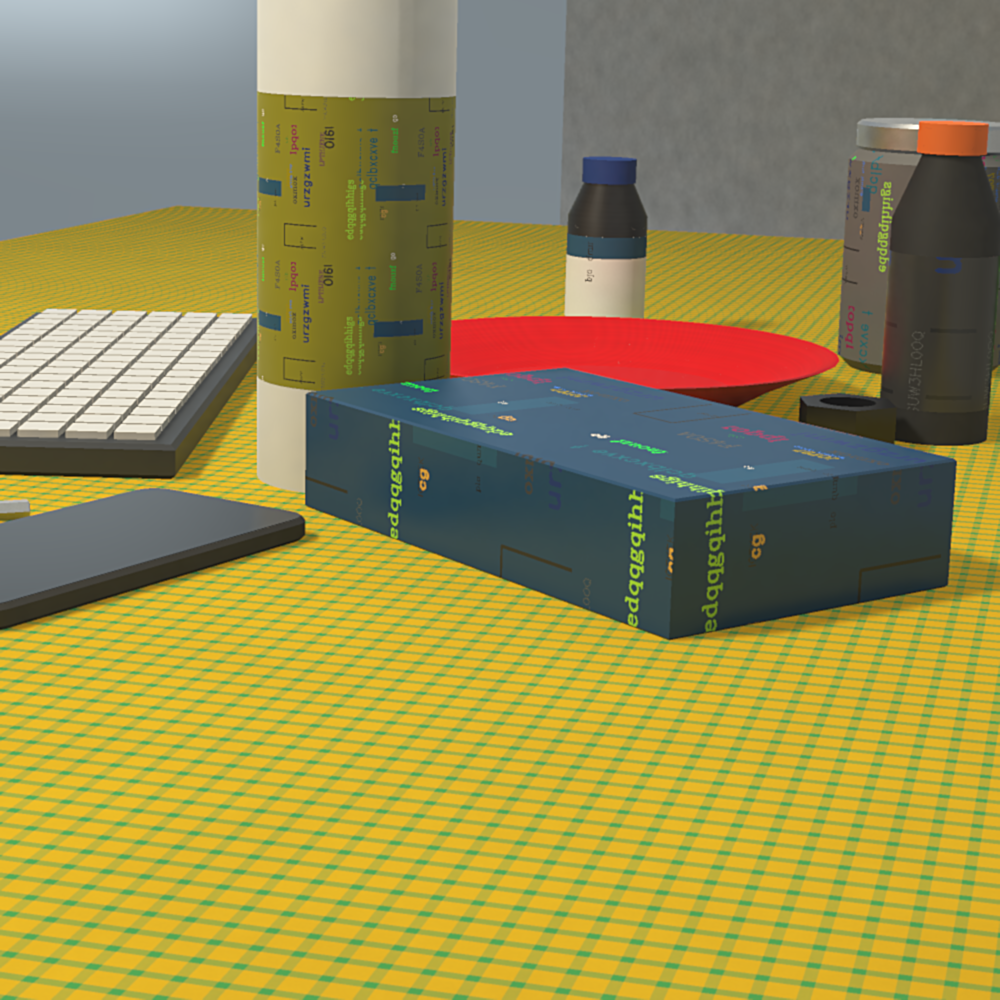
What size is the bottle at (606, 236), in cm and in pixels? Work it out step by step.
Physical size ≈ 8.7 cm
Edges: (604, 316), (609, 157)
Size in pixels = sqrt((609 - 604)^2 + (316 - 157)^2) = 159 px
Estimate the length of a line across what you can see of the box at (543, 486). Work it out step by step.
Physical size ≈ 24.1 cm
Edges: (305, 430), (947, 581)
Size in pixels = sqrt((947 - 305)^2 + (581 - 430)^2) = 660 px
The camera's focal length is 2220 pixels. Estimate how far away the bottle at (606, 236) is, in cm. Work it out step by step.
Distance = focal length * physical size / size in pixels = 2220 * 8.7 / 159 = 121.5 cm
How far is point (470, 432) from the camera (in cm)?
74.7
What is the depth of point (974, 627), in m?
0.687
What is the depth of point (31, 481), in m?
0.857
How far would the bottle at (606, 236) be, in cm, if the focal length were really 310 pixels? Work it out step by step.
Distance = focal length * physical size / size in pixels = 310 * 8.7 / 159 = 17.0 cm
